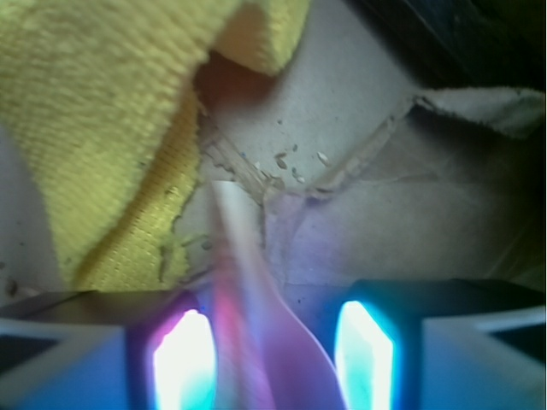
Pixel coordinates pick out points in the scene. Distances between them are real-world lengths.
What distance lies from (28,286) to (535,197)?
13.2 centimetres

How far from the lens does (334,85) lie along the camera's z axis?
7.4 cm

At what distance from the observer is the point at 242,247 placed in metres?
0.07

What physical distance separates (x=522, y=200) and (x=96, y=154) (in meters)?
0.10

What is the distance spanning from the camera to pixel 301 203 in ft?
0.23

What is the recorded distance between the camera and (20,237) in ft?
0.21

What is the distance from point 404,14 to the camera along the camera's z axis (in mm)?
64

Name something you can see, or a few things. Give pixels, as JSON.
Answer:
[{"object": "shell", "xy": [248, 282]}]

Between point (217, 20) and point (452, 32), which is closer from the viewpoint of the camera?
point (217, 20)

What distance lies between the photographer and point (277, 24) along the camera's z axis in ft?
0.17

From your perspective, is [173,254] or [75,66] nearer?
[75,66]

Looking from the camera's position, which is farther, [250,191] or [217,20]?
[250,191]

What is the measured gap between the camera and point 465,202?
69 mm

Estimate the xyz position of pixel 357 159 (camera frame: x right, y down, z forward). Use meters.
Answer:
(0.024, -0.012, 0.069)

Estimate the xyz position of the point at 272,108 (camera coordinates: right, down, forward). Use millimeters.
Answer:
(3, -26, 72)

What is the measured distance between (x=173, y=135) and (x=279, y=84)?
3.1cm

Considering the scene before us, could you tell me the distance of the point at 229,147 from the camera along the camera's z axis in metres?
0.07
